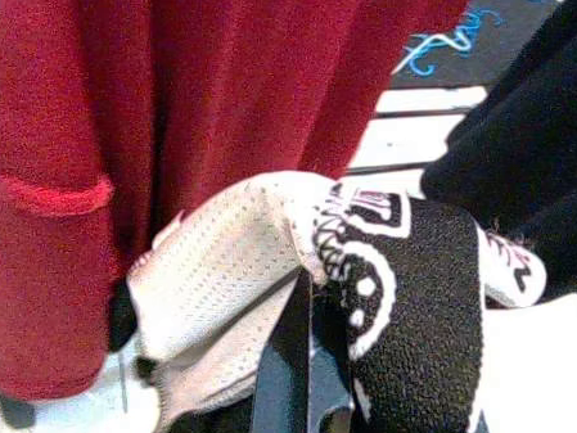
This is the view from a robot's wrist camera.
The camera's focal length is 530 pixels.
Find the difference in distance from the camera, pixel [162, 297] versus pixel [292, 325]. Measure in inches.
2.4
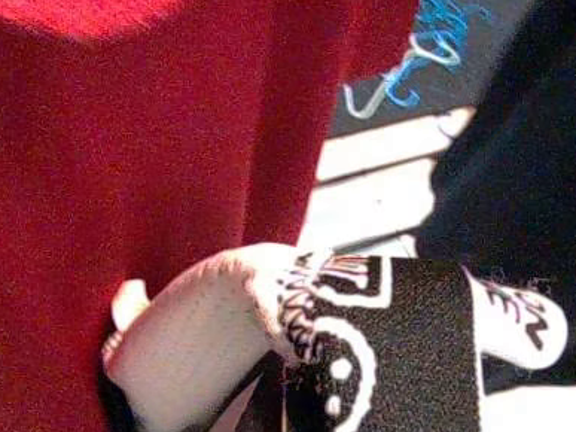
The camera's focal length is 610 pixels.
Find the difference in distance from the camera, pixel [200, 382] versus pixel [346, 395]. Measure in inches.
2.4
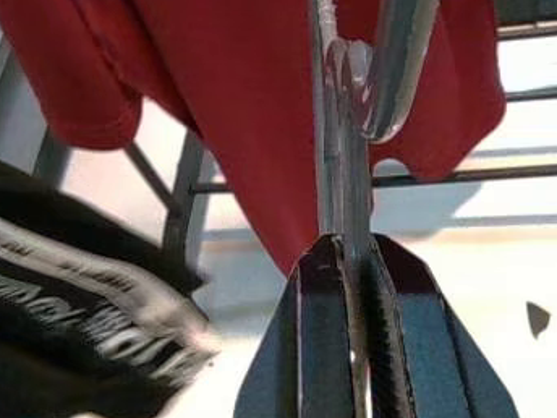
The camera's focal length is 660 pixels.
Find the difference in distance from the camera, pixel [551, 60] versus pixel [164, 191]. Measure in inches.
8.7
